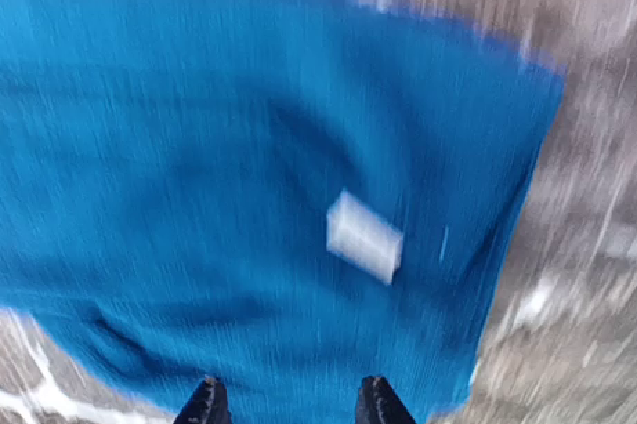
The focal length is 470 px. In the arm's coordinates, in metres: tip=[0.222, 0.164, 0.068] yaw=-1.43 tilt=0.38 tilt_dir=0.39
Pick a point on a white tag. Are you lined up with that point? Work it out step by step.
White tag: at (361, 236)
Spot straight below the gripper: (311, 297)
Offset right in the image ~ 0.016 m
Offset up in the image ~ 0.022 m
Image right, in the arm's axes = (cos(yaw), sin(yaw)) = (cos(-1.43), sin(-1.43)) = (0.140, -0.990)
Image up, in the arm's axes = (-sin(yaw), cos(yaw)) = (0.990, 0.140)
Move = offset right * image right + offset up * image up = 0.016 * (0.140, -0.990) + 0.022 * (0.990, 0.140) = (0.024, -0.013) m
Target = tip + move = (0.222, 0.164) + (0.024, -0.013) = (0.246, 0.151) m
Distance to move = sqrt(0.024**2 + (-0.013)**2) = 0.027 m
Lined up (within 0.02 m)? 0.027 >= 0.02, so no
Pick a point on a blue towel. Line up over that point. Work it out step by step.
Blue towel: at (112, 156)
Spot straight below the gripper: (311, 297)
Offset right in the image ~ -0.072 m
Offset up in the image ~ 0.048 m
Image right, in the arm's axes = (cos(yaw), sin(yaw)) = (cos(-1.43), sin(-1.43)) = (0.140, -0.990)
Image up, in the arm's axes = (-sin(yaw), cos(yaw)) = (0.990, 0.140)
Move = offset right * image right + offset up * image up = -0.072 * (0.140, -0.990) + 0.048 * (0.990, 0.140) = (0.037, 0.078) m
Target = tip + move = (0.222, 0.164) + (0.037, 0.078) = (0.259, 0.242) m
Distance to move = sqrt(0.037**2 + 0.078**2) = 0.086 m
Lined up to begin with (within 0.02 m)? 0.086 >= 0.02, so no
